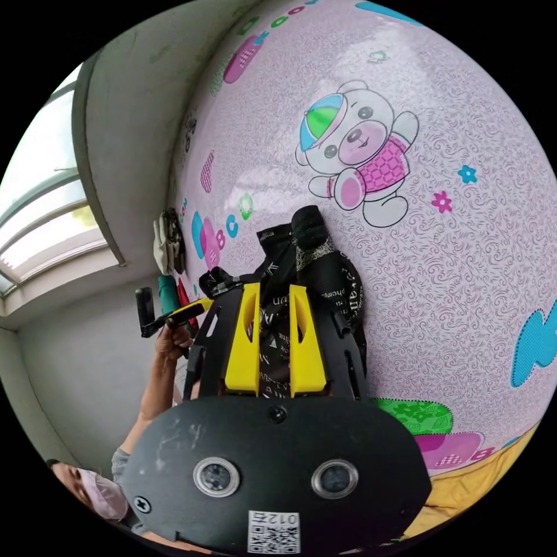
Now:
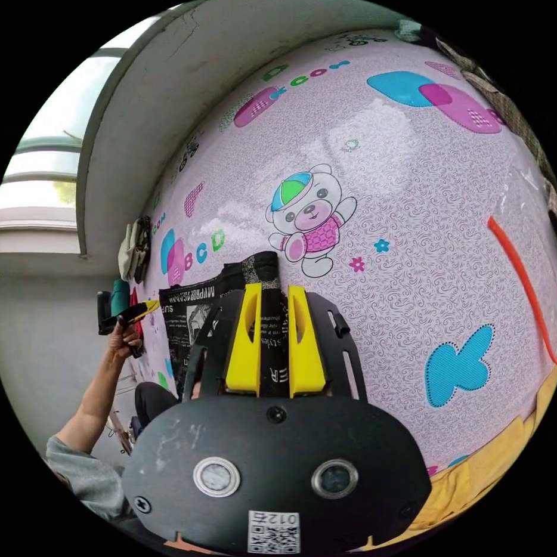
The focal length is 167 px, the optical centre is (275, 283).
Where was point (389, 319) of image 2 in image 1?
[487, 280]
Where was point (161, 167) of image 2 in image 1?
[169, 157]
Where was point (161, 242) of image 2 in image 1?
[191, 227]
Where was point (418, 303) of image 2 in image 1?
[517, 256]
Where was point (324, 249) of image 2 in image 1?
[390, 185]
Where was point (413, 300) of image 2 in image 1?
[512, 252]
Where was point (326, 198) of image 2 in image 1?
[373, 117]
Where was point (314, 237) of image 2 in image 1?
[372, 170]
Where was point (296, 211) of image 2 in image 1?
[337, 142]
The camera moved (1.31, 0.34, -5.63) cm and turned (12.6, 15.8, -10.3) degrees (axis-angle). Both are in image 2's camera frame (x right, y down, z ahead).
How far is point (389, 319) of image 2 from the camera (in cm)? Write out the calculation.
Same point in image 1: (487, 280)
Lens distortion: too large to triangulate
Estimated depth ≈ 15.4 cm
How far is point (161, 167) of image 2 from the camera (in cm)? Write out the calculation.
Same point in image 1: (169, 157)
Lens distortion: too large to triangulate
Estimated depth ≈ 62.8 cm
